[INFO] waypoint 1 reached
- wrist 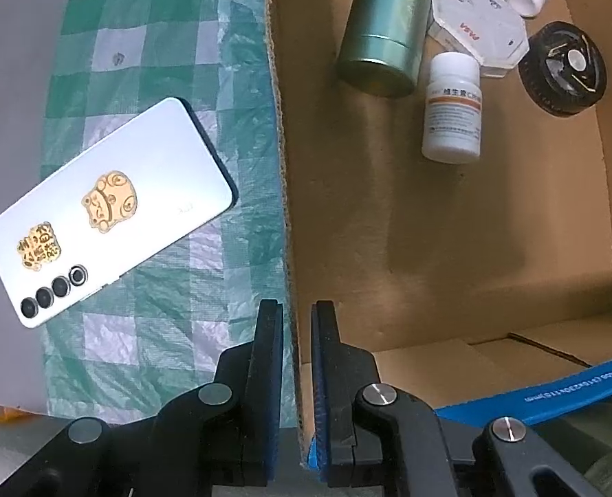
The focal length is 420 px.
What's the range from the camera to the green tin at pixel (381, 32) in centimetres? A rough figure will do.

about 19 cm

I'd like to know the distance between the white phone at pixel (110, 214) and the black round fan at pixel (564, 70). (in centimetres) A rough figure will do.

about 28 cm

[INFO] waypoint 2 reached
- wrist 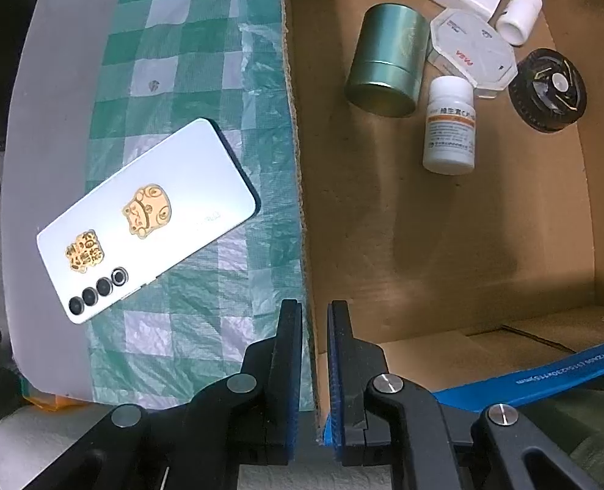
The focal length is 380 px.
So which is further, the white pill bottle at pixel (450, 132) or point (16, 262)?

point (16, 262)

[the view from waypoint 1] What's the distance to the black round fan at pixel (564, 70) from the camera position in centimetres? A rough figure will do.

about 20 cm

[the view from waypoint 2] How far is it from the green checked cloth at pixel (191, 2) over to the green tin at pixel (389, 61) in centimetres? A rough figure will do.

about 16 cm

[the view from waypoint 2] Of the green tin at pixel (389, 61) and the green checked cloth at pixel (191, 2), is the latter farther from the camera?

yes

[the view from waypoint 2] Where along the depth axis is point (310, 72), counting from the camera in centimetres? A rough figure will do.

about 23 cm

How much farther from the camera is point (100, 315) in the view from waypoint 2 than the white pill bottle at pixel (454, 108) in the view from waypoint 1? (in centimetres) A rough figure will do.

3 cm

